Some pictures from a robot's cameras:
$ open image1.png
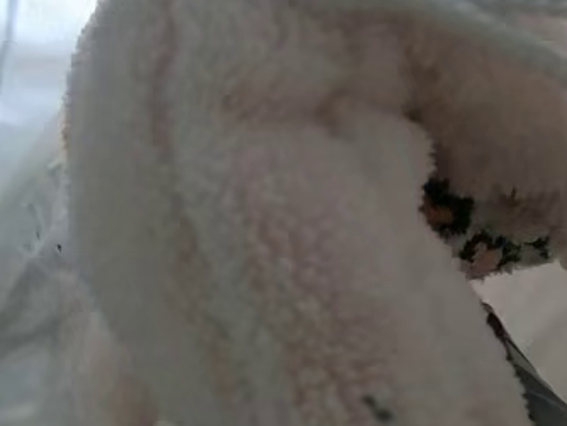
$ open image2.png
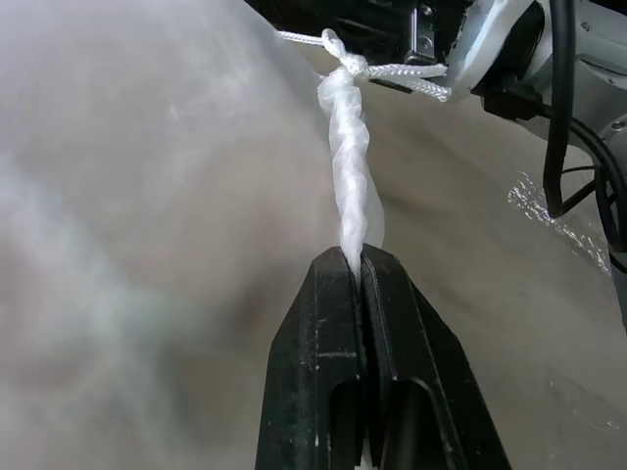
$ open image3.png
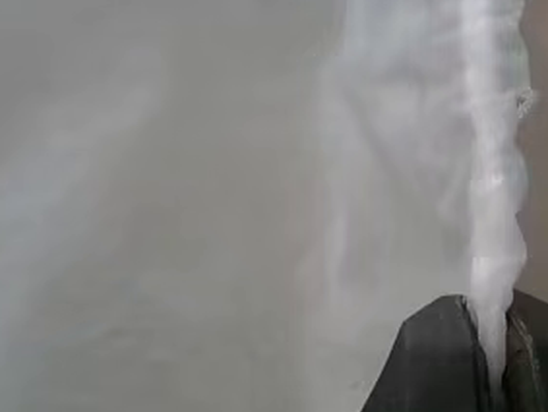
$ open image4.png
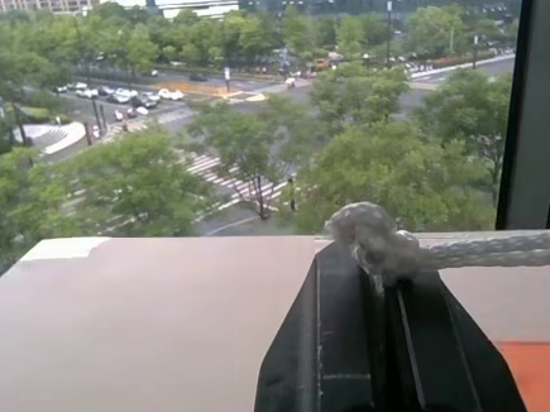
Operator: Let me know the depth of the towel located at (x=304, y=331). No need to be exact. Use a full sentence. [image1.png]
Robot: Relative to the camera, the towel located at (x=304, y=331) sits at a depth of 2 inches.
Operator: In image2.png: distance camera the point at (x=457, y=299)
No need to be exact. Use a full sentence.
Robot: Looking through the camera, the point at (x=457, y=299) is about 7 inches away.
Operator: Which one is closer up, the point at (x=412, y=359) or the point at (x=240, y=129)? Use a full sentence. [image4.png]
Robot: Looking at the point at (x=412, y=359) and the point at (x=240, y=129), what sits nearer the lens is the point at (x=412, y=359).
